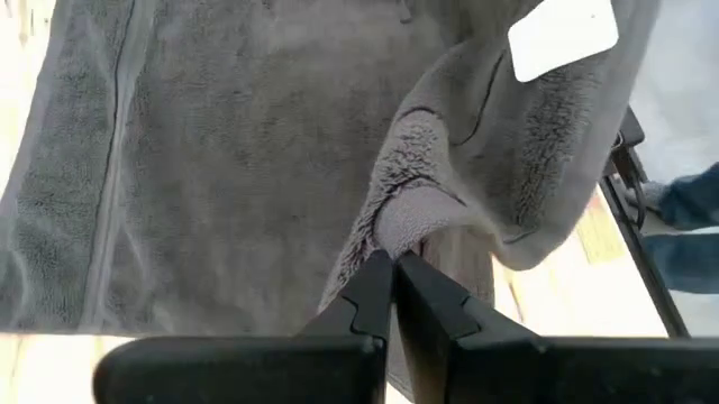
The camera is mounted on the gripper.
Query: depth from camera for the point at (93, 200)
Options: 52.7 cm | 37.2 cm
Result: 37.2 cm
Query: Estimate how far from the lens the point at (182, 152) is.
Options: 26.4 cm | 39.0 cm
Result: 39.0 cm
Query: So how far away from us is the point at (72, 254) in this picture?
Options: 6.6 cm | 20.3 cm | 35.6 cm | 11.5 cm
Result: 35.6 cm
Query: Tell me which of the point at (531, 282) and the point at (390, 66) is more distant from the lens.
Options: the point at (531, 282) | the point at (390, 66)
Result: the point at (390, 66)
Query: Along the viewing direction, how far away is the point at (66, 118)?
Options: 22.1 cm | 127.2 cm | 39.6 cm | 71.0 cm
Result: 39.6 cm
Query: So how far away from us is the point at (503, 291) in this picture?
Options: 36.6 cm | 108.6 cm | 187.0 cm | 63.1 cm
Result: 36.6 cm
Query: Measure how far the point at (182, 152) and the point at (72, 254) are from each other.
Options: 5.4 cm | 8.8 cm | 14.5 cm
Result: 14.5 cm
